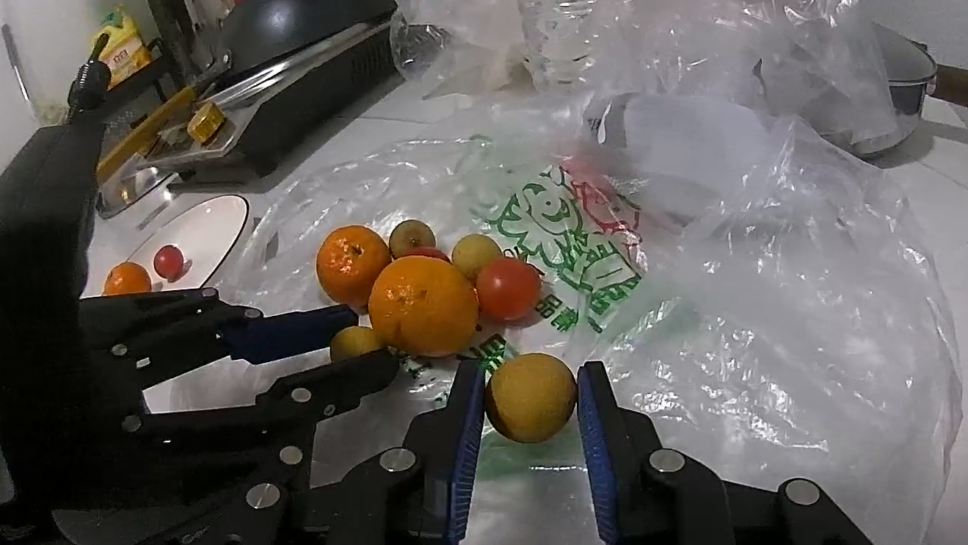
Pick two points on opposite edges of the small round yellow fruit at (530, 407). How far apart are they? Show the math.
Actual span ≈ 2.5 cm
Opposite edges: (530, 353), (530, 444)
Apparent span = 444 - 353 = 91 px
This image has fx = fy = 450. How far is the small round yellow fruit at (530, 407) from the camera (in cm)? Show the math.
Distance from the camera = focal length · actual span / apparent span = 450 · 2.5 / 91 = 12.4 cm
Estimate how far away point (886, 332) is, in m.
0.110
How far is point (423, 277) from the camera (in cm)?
17.0
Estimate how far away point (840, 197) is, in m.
0.146
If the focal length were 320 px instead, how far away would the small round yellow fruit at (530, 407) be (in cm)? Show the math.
Distance from the camera = focal length · actual span / apparent span = 320 · 2.5 / 91 = 8.8 cm
